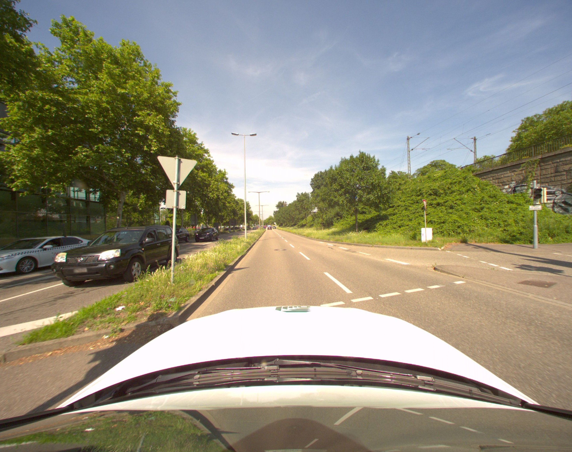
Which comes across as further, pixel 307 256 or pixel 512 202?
pixel 512 202

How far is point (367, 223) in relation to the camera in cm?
2652

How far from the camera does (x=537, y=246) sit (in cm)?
1117

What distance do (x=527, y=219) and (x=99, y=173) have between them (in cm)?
3236

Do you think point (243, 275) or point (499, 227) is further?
point (499, 227)

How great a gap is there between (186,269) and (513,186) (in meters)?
27.2

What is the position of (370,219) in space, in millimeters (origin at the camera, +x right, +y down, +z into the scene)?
(9645, -674, 25635)

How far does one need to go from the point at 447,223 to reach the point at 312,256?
12.5 meters

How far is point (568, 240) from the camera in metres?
12.1

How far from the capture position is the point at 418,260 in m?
8.52

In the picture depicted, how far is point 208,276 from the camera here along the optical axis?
546cm

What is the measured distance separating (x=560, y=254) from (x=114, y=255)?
16680 millimetres

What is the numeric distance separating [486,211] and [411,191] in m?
8.78

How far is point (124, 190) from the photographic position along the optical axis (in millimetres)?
19727

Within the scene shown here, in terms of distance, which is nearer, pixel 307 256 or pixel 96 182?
pixel 307 256

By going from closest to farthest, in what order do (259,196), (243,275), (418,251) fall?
(243,275) → (418,251) → (259,196)

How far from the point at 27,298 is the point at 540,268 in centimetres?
1392

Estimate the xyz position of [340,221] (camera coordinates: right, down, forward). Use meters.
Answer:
(8.29, -0.59, 35.10)

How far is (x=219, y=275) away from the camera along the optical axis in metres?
5.97

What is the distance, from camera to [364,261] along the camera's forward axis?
8.45 meters

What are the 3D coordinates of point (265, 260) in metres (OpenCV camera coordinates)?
(-1.07, 1.50, 9.15)

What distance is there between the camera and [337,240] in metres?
19.1

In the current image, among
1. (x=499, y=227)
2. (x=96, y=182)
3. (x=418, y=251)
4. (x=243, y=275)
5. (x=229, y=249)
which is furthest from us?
(x=96, y=182)
